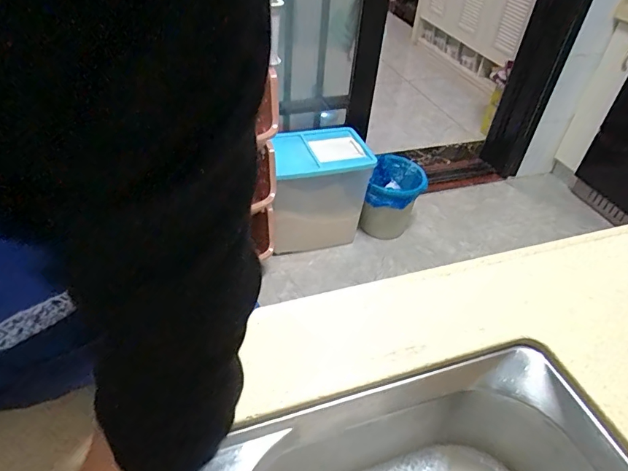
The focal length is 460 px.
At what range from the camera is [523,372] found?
21.12 inches

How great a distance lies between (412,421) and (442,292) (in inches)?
6.29

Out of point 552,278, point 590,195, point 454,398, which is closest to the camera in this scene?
point 454,398

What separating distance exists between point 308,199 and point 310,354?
3.896 ft

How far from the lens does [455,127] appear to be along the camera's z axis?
9.130 ft

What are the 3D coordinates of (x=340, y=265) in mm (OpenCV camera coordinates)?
(103, 116, 1758)

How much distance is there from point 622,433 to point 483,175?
1.94 meters

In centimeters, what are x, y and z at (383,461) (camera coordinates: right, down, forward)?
(8.7, 28.5, 57.6)

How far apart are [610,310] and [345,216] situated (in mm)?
1203

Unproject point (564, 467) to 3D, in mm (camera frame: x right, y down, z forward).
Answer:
(279, 259, 513)

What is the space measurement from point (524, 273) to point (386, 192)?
45.20 inches

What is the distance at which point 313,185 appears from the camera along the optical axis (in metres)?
1.63

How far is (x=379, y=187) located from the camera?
1.76 metres

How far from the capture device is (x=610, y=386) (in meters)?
0.51

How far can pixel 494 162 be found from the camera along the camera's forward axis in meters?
2.31

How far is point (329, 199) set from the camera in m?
1.70

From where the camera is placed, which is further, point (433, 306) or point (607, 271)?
point (607, 271)

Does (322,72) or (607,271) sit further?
(322,72)

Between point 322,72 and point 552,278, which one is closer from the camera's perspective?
point 552,278

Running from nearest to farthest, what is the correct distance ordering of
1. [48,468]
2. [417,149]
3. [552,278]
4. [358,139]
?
[48,468] → [552,278] → [358,139] → [417,149]

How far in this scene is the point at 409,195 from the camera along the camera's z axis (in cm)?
171.7

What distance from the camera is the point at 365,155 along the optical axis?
1.66 m

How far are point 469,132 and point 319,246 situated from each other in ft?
4.54
